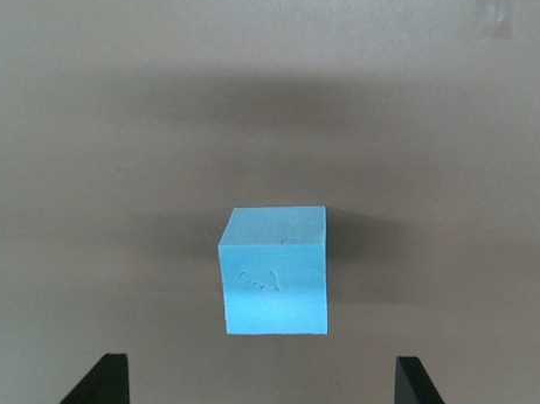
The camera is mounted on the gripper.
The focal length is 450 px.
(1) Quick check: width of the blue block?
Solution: 5.7 cm
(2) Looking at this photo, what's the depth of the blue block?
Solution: 24.3 cm
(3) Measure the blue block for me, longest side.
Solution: 8.2 cm
